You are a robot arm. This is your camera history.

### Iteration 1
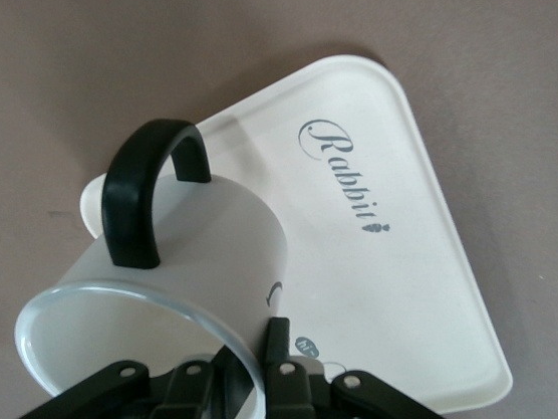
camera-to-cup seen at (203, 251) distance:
14.0 cm
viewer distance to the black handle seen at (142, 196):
11.5 cm
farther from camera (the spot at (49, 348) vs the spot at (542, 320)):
The spot at (542, 320)

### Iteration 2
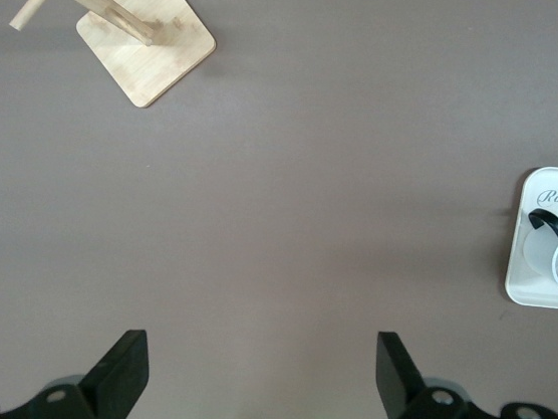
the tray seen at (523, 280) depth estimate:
60.7 cm
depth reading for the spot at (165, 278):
66.2 cm
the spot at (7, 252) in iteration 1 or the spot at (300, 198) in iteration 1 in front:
The spot at (300, 198) in iteration 1
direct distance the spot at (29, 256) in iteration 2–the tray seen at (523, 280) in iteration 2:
82.3 cm
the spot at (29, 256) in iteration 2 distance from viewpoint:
67.5 cm
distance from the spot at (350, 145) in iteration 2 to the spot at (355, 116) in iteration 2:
4.6 cm
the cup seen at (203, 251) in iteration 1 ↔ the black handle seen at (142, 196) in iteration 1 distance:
3.4 cm
